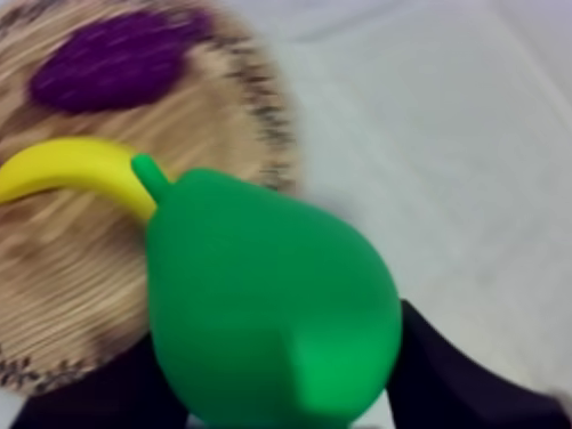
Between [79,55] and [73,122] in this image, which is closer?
[79,55]

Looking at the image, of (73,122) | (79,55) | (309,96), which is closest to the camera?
(79,55)

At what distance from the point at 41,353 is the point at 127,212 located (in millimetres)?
105

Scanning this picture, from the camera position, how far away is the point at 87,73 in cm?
23.9

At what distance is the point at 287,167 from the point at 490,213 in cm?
16.9

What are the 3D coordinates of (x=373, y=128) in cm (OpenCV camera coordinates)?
(6.4, -6.4, 31.9)

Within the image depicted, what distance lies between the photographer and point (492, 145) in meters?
0.341

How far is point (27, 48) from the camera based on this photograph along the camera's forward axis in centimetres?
26.9

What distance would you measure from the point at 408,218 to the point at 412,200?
1.4 centimetres

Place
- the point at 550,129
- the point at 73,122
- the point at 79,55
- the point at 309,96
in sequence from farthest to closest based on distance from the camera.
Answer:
the point at 550,129, the point at 309,96, the point at 73,122, the point at 79,55

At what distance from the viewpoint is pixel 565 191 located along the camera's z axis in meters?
0.352

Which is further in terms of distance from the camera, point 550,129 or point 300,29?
point 550,129

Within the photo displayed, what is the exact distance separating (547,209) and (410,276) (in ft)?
0.510

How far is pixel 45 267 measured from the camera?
25.0cm

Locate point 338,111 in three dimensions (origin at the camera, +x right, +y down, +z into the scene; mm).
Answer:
(38, -75, 315)

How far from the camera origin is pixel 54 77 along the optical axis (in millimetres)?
243

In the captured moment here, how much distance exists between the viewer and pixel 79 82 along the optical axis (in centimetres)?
24.1

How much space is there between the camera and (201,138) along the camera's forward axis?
0.286m

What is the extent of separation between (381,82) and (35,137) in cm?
25.7

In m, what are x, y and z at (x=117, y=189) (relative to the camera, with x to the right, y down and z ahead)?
(-0.098, -0.014, 0.243)

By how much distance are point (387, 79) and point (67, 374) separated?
1.013 ft

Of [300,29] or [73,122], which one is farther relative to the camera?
[300,29]

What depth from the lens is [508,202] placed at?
1.096 feet
